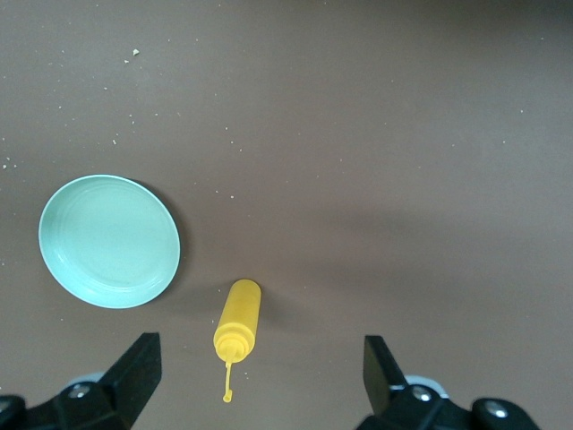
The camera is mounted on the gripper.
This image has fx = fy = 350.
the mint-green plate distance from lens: 0.51 metres
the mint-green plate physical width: 0.20 metres
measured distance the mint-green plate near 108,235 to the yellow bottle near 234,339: 0.26 metres
